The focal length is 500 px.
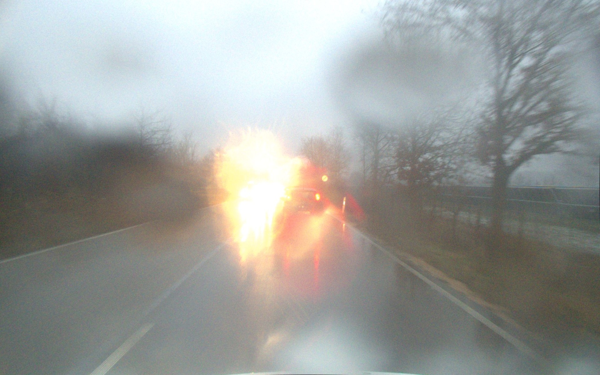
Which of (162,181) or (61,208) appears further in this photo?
(162,181)

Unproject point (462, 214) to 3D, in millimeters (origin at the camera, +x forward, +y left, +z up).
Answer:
(21924, -6841, -1249)

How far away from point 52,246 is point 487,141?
38.1 feet

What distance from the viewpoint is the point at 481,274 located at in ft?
30.4

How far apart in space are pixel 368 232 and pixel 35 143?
1422 cm

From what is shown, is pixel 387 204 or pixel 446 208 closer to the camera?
pixel 446 208

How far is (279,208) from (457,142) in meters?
11.9

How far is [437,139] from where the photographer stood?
2425 cm

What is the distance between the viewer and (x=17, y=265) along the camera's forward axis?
957 centimetres

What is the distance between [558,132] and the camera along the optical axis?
13.7 m

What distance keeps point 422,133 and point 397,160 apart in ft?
11.3

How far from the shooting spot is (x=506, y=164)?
14.1m

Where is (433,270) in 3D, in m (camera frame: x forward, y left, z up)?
(9.73, -2.48, -1.58)

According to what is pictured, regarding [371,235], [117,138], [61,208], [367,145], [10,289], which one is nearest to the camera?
[10,289]

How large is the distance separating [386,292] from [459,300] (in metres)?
1.03

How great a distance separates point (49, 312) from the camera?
6053 millimetres

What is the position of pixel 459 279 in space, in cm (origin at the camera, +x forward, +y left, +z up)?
(875, -268, -156)

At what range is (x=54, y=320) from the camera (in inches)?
222

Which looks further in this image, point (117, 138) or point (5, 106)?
point (117, 138)

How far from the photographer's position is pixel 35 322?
5.66 metres

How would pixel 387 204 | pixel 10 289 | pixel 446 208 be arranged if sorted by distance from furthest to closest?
pixel 387 204, pixel 446 208, pixel 10 289

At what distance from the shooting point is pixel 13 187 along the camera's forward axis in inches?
730

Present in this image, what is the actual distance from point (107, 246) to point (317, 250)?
8.75 m
